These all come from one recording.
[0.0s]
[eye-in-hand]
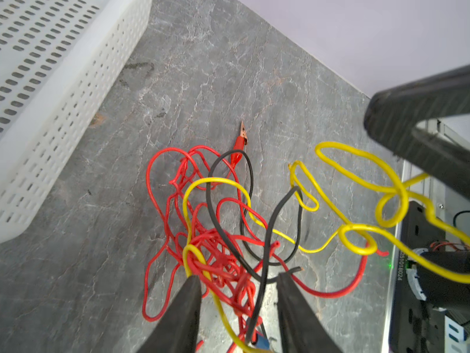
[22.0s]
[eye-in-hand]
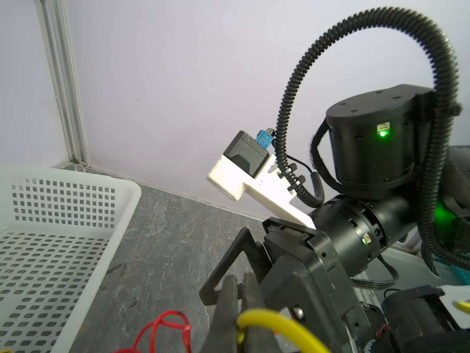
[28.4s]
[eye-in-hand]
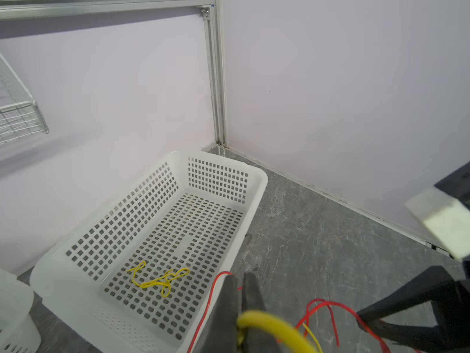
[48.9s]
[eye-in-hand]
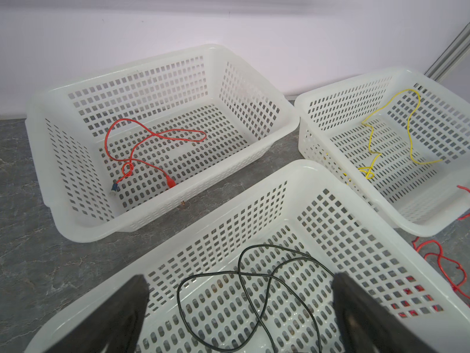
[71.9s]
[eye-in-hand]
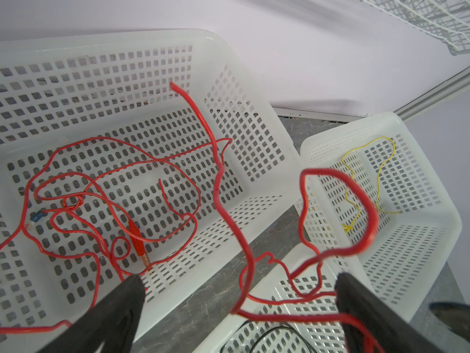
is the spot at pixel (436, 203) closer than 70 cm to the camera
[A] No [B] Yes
[B]
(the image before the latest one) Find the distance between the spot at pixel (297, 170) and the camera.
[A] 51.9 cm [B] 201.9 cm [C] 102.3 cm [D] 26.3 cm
[D]
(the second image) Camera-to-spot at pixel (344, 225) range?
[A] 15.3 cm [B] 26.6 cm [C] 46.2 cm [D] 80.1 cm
[A]
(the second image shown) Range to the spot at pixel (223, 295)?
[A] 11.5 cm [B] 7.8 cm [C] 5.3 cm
[B]
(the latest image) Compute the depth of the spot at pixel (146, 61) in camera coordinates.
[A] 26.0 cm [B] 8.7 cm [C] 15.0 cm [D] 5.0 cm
[A]
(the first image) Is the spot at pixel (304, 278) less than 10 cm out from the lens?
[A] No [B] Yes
[A]
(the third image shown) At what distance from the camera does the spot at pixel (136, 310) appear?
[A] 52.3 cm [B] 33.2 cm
[B]
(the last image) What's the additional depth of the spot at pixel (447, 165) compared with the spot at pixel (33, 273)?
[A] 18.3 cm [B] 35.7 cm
[B]
